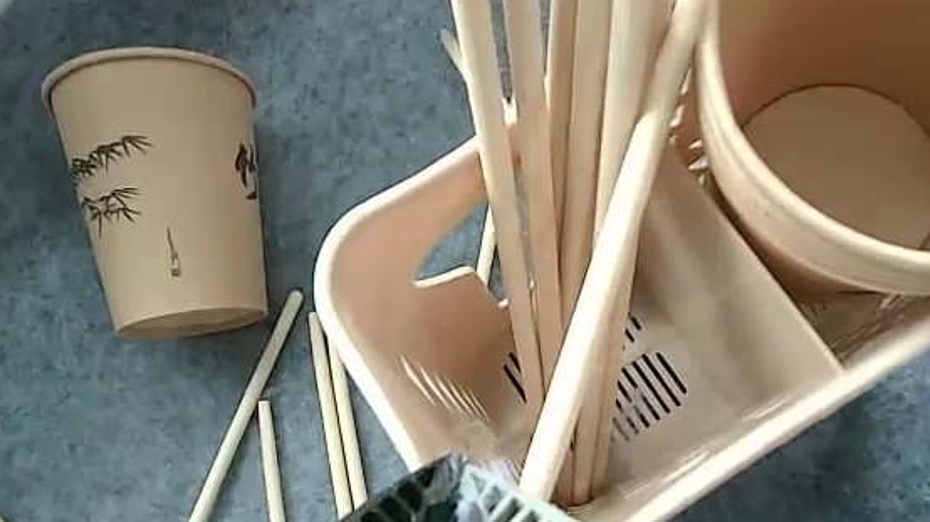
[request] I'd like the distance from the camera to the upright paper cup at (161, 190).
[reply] Depth: 26.1 centimeters.
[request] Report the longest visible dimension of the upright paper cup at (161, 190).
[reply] Probably 10.1 centimeters.
